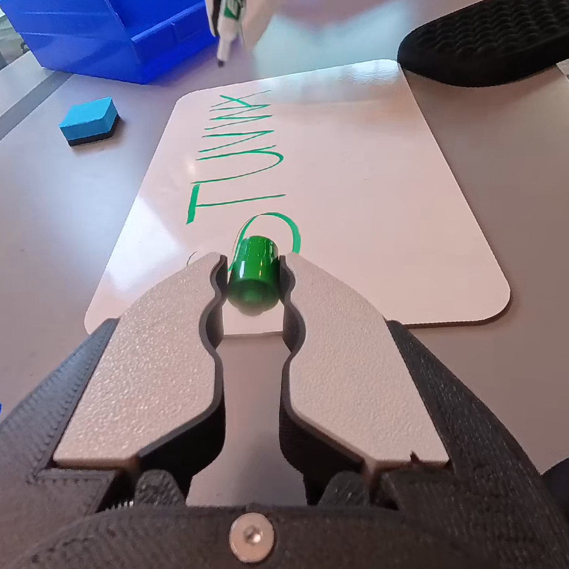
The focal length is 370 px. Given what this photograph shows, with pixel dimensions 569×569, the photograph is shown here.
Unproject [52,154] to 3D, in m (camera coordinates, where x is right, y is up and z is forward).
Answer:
(-0.241, 0.134, 0.361)

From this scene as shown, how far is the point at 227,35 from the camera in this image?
0.315 metres

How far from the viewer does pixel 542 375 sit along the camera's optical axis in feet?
0.544

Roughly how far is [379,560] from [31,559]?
4.5 cm

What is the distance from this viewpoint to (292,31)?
0.491m

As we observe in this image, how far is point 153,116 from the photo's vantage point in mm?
384

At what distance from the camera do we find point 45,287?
23.6cm

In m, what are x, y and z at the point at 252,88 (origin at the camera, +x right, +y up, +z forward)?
(-0.038, 0.209, 0.392)

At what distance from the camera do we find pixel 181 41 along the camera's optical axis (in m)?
0.458

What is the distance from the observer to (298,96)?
36.2 centimetres

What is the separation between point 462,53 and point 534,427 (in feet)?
1.034

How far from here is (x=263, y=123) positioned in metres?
0.339

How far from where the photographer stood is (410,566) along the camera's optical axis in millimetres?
49

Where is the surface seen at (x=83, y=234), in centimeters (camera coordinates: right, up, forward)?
(-15.4, 3.8, 26.9)
